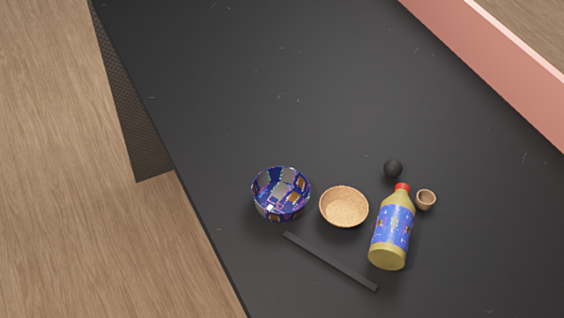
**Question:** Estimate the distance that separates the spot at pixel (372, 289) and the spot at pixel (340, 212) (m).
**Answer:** 0.173

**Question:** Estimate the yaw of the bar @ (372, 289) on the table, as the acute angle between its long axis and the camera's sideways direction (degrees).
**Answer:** 35

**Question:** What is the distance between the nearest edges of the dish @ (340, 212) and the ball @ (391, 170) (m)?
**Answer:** 0.085

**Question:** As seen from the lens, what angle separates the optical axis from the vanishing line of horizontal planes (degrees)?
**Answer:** 50

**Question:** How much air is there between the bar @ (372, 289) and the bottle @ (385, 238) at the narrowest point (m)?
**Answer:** 0.033

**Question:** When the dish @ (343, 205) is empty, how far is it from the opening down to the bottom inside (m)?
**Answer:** 0.025

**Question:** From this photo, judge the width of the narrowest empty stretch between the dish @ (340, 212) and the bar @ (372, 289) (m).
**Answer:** 0.057

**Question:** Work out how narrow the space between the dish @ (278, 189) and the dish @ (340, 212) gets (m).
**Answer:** 0.022

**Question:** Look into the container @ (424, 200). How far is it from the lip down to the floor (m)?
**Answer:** 0.018

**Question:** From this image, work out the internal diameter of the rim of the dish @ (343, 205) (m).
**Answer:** 0.093

